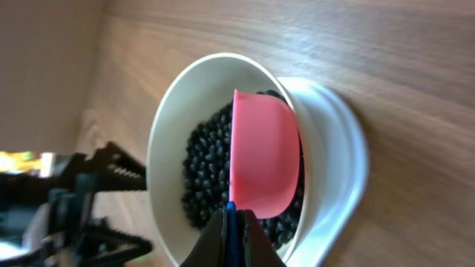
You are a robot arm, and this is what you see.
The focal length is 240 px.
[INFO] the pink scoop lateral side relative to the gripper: right
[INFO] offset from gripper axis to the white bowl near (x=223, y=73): 0.01 metres left; 0.03 metres up
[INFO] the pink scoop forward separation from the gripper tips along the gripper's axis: 0.04 metres
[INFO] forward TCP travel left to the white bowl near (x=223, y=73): 0.13 metres
